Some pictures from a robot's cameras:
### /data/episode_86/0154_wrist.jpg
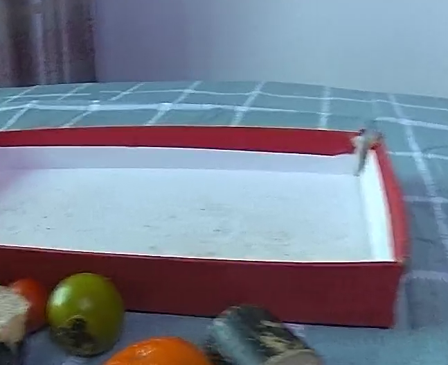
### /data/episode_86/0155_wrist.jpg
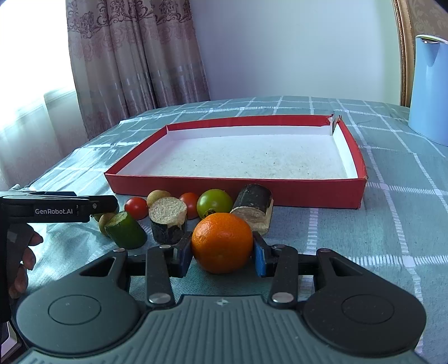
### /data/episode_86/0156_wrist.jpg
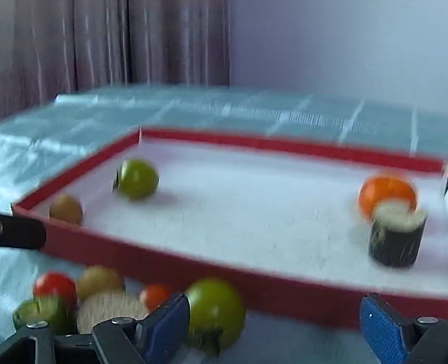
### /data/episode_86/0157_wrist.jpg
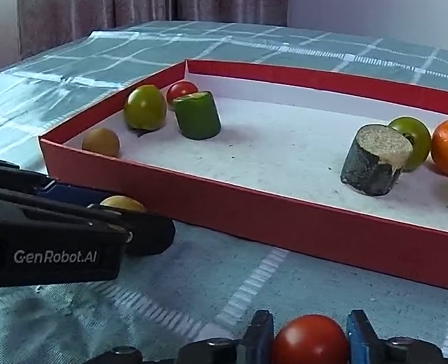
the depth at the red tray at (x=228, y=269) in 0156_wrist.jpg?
About 19.9 cm.
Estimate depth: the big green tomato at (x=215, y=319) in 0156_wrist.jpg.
The big green tomato at (x=215, y=319) in 0156_wrist.jpg sits about 17.0 cm away.
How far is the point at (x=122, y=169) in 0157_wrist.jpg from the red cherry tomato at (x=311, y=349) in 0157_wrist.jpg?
Around 15.6 cm, point to point.
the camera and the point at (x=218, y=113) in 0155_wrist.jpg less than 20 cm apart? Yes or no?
no
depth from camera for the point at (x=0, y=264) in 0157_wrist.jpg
Its depth is about 11.1 cm.
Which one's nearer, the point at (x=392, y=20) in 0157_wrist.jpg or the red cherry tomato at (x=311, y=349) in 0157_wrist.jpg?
The red cherry tomato at (x=311, y=349) in 0157_wrist.jpg is closer.
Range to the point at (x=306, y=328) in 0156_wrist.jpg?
I'd estimate 19.4 cm.
